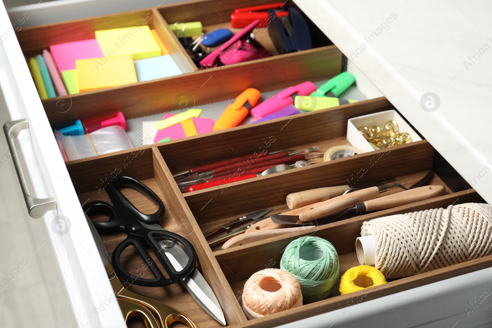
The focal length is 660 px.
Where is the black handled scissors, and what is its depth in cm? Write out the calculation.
Location: (144, 235)
Edges: (105, 188), (180, 280)
Size in the image = √((180 − 105)² + (280 − 188)²) = 119 px
Physical size ≈ 11.2 cm
Depth = focal length × physical size ÷ size in the image = 660 × 11.2 ÷ 119 = 62.1 cm
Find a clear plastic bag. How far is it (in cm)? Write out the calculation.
Location: (93, 143)
Edges: (60, 148), (128, 137)
Size in the image = √((128 − 60)² + (148 − 137)²) = 69 px
Physical size ≈ 7.7 cm
Depth = focal length × physical size ÷ size in the image = 660 × 7.7 ÷ 69 = 73.7 cm
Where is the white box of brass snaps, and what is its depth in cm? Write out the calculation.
Location: (379, 131)
Edges: (347, 132), (414, 130)
Size in the image = √((414 − 347)² + (132 − 130)²) = 67 px
Physical size ≈ 7.5 cm
Depth = focal length × physical size ÷ size in the image = 660 × 7.5 ÷ 67 = 73.9 cm
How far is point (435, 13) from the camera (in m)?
0.573
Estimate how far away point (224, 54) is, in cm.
84.8
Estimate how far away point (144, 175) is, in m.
0.707
